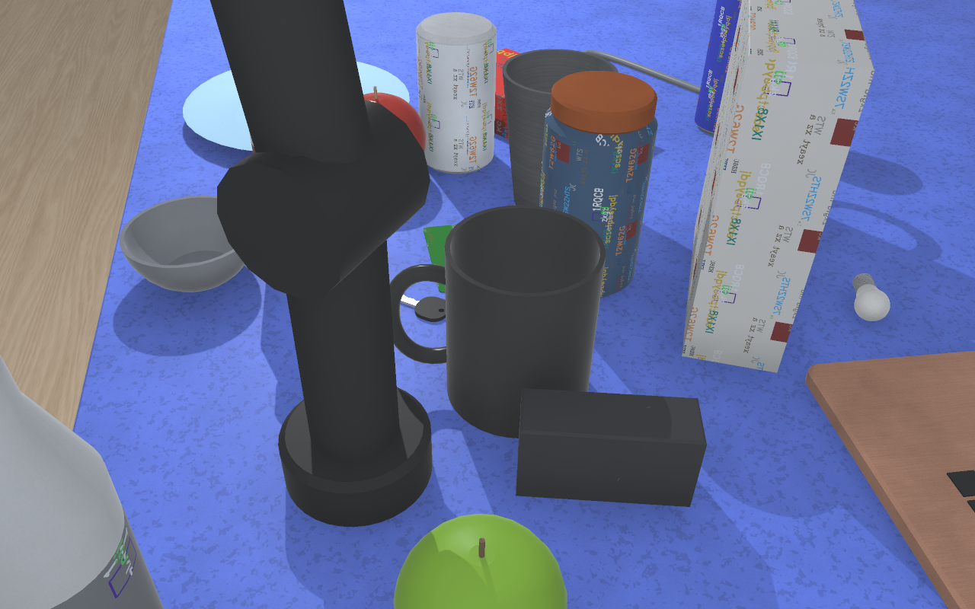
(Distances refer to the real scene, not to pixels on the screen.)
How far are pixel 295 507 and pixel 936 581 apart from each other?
32.7cm

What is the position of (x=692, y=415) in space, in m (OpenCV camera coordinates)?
(0.106, 0.058, 0.428)

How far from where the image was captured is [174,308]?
57.1 cm

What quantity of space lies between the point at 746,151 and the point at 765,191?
27 millimetres

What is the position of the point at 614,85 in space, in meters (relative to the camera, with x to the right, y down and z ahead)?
(0.081, -0.140, 0.529)

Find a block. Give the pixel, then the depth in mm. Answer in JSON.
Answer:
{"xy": [609, 447], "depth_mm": 419}

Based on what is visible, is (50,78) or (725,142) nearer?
(725,142)

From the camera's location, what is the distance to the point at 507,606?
327 millimetres

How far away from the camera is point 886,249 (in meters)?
0.65

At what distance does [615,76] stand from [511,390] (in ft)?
0.74

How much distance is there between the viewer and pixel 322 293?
335mm

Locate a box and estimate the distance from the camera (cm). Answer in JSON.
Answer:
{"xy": [772, 174], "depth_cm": 45.0}

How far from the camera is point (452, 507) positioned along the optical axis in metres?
0.44

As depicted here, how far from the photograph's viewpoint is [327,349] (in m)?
0.37

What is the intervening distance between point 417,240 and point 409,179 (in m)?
0.29

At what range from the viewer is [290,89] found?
0.987 ft

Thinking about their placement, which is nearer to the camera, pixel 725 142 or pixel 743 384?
pixel 725 142

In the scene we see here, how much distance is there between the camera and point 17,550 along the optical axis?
0.25m

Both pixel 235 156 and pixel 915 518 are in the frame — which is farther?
pixel 235 156
